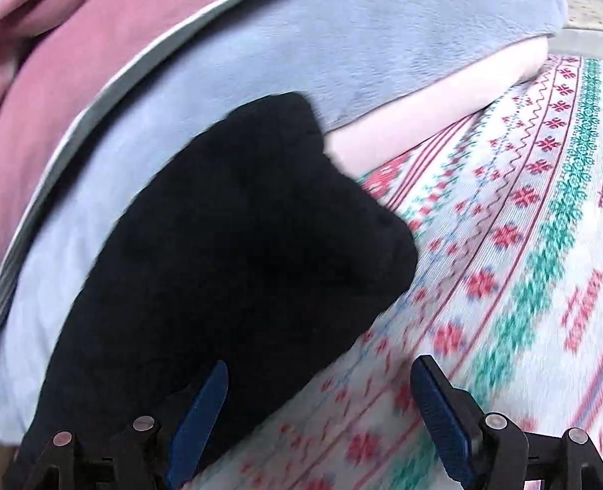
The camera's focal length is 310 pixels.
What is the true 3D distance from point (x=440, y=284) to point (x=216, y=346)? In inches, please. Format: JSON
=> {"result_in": 4}
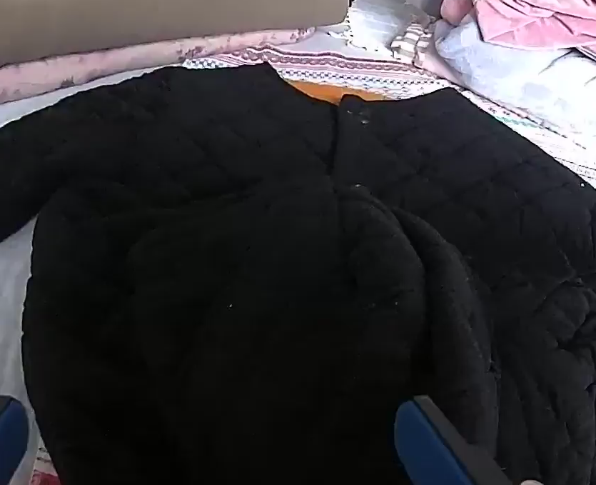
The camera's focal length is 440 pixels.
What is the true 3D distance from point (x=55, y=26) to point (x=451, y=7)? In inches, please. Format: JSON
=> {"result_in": 21}
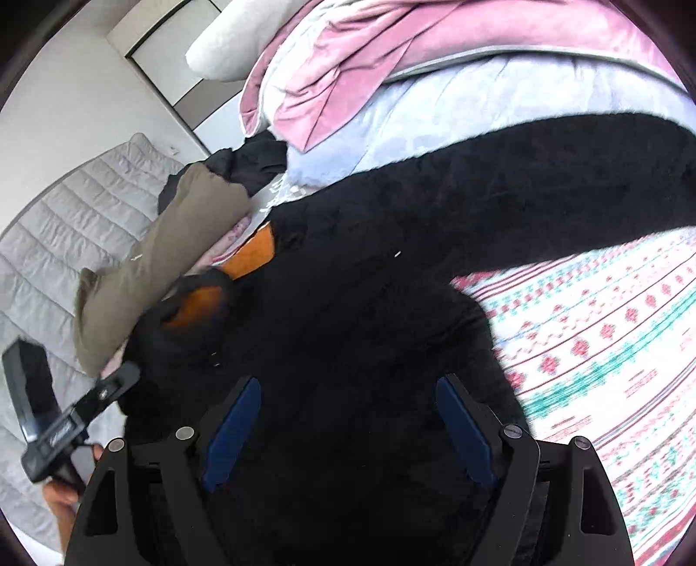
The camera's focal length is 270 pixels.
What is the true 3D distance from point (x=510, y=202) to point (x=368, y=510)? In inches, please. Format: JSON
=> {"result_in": 10}
